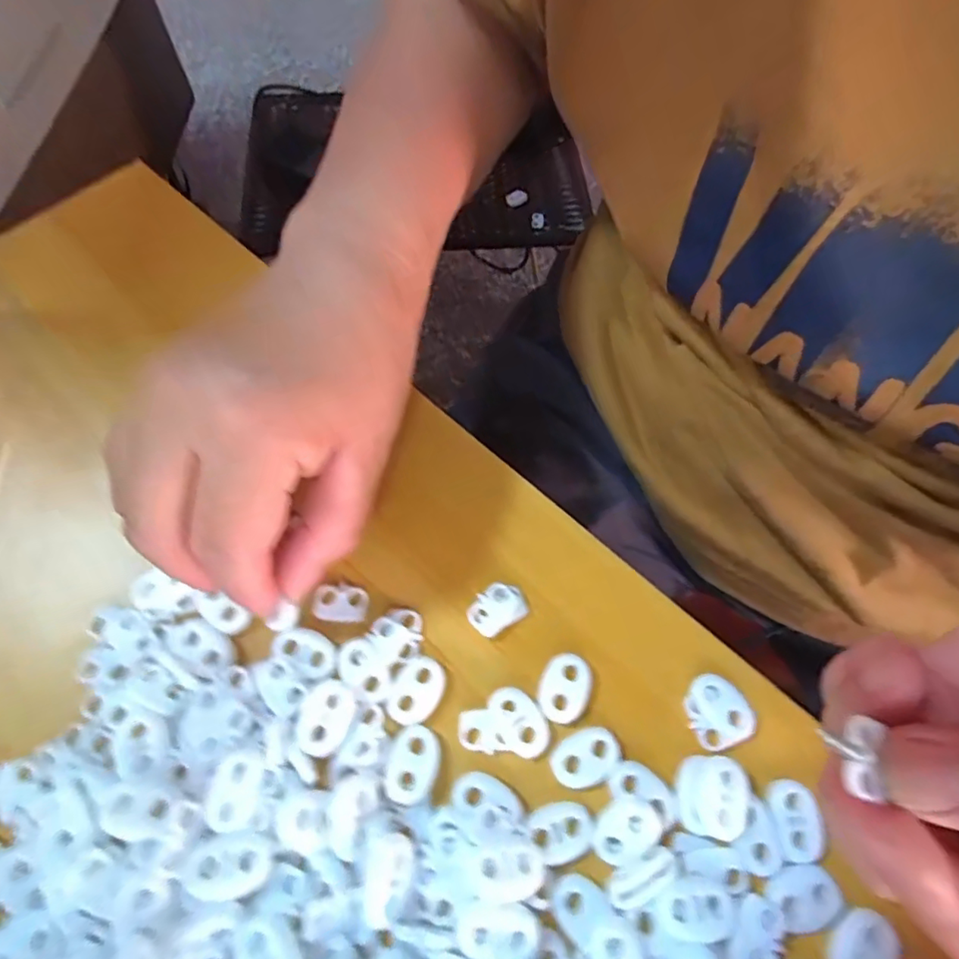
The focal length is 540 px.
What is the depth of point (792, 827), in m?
0.164
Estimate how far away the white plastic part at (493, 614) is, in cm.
19.4
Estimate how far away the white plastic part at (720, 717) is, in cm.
17.9
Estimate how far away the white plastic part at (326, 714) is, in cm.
17.2
